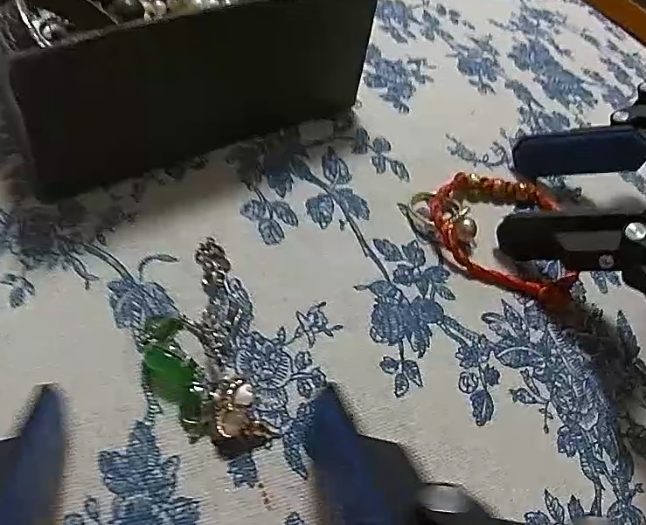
Query: If I'm looking through this camera, how far away is the surface at (364, 20) in inches? Roughly is fine.
Result: Estimated at 7 inches.
Query: So how far is the surface at (154, 407) from the surface at (302, 279) in inches? Roughly is fine.
Result: About 2 inches.
Query: In this picture, how far from the camera is the surface at (302, 279) in inches? Roughly is fine.
Result: About 6 inches from the camera.
Query: In three-dimensional space, how far apart are the surface at (261, 4) and the surface at (136, 372) in inches? Roughly is fine.
Result: It comes to 4 inches.
Query: depth from camera for the surface at (143, 498)
(Unit: inches) Roughly is fine.
Result: Its depth is about 4 inches.
Query: how far away is the surface at (245, 355) from the camera in this shot
(Unit: inches) Roughly is fine.
Result: Maybe 5 inches.
Query: I'd like the distance from the camera to the surface at (154, 407). (Unit: inches) Roughly is fine.
Result: Depth: 5 inches.
